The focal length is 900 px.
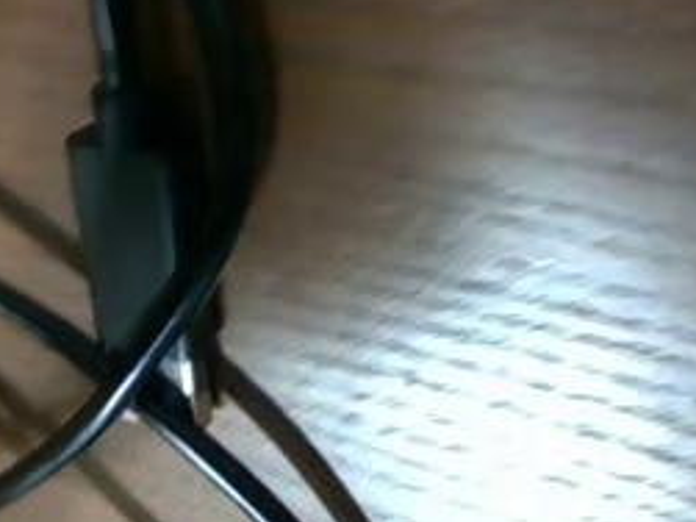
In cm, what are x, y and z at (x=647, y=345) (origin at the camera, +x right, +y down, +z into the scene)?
(2.9, 0.8, 9.2)

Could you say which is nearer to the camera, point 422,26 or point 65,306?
point 422,26

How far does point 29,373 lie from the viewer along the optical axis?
0.418 feet

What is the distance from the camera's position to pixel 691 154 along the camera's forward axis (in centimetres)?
8.3

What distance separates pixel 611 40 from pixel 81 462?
9.3cm

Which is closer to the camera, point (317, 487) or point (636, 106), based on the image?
point (636, 106)

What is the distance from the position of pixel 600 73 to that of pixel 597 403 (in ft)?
0.11

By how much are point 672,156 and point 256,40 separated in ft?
0.14

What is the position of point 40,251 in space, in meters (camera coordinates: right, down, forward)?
(-0.041, -0.001, 0.117)

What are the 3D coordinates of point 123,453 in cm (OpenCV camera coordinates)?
(-3.2, 2.8, 12.7)

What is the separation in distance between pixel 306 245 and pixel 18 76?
0.04m

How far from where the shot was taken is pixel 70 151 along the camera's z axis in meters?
0.10

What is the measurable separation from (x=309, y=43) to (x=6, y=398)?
75 millimetres

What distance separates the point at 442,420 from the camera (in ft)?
0.34

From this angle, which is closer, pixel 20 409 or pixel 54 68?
pixel 54 68

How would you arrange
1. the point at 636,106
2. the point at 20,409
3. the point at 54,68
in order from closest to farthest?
1. the point at 636,106
2. the point at 54,68
3. the point at 20,409

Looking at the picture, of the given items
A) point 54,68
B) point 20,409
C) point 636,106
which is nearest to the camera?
point 636,106

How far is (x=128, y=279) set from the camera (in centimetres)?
10.4

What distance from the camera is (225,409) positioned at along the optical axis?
0.12m

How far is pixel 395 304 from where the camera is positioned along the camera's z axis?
0.10m

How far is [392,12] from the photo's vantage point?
0.09 metres

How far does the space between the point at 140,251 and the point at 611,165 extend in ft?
0.17

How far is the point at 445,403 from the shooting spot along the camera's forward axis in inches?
4.05
